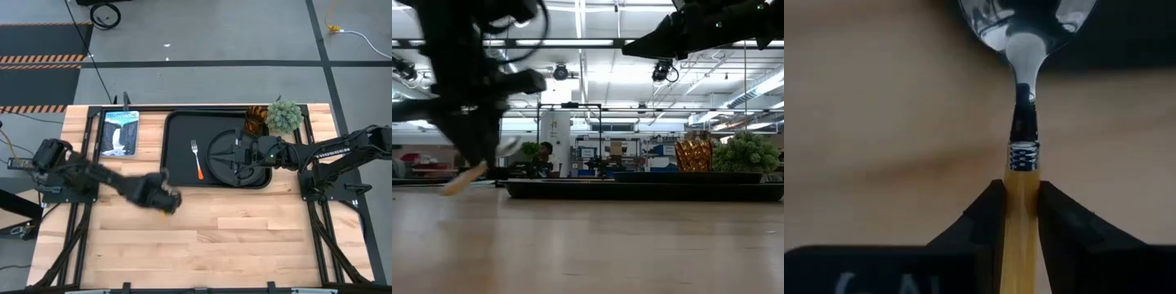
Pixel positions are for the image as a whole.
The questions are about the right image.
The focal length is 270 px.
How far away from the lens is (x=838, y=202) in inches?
5.23

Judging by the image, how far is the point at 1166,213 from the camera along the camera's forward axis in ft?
0.514

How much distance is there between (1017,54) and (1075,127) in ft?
0.200

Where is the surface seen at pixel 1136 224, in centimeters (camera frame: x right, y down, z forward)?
(9.6, 4.7, 15.4)

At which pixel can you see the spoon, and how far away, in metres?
(1022, 97), 0.097 metres

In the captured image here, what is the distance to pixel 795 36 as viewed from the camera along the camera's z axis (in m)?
0.123

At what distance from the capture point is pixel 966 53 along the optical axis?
0.131 m

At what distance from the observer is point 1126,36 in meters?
0.137

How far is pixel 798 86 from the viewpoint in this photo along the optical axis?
0.410 feet

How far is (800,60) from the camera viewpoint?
0.124m

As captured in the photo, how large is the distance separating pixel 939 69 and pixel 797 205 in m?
0.094

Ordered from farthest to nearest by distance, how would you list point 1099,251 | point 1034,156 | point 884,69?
1. point 884,69
2. point 1034,156
3. point 1099,251

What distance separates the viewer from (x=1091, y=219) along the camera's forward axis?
0.228ft

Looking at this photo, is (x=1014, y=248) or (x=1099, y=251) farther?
(x=1014, y=248)

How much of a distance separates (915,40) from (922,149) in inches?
2.05

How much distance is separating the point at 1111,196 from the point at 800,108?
0.168 metres

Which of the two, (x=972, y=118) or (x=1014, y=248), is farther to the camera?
(x=972, y=118)

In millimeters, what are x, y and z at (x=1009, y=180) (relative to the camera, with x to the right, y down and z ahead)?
(11, 12, 99)
